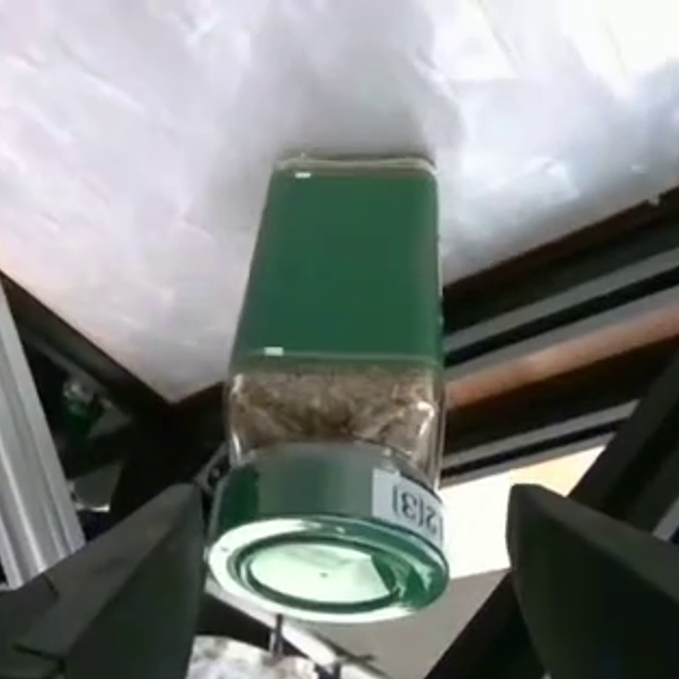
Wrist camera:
Q: Tell me how wide the green-lidded container at pixel <324, 549> is. Measure in cm. Digits only.
A: 4.1
Q: the depth at the green-lidded container at pixel <324, 549>? Measure in cm. Digits only.
A: 12.0
